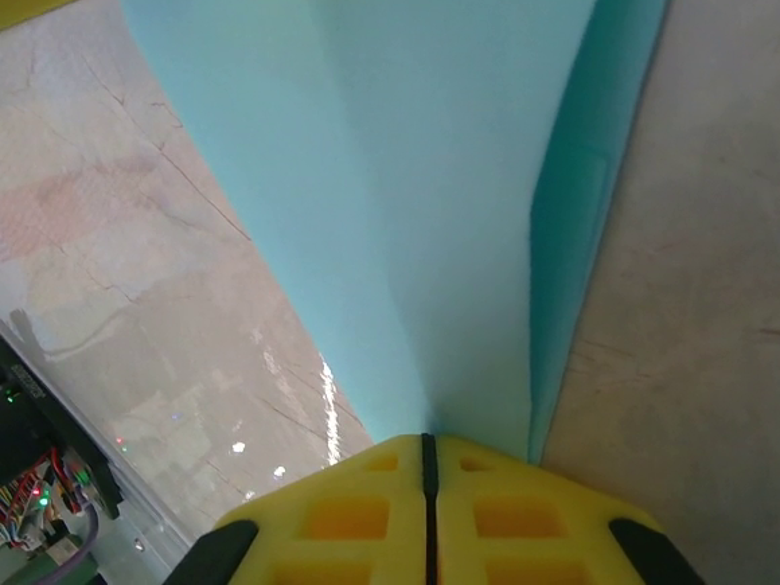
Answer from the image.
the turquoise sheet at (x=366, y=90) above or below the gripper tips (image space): above
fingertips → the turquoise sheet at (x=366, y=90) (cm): 6.3
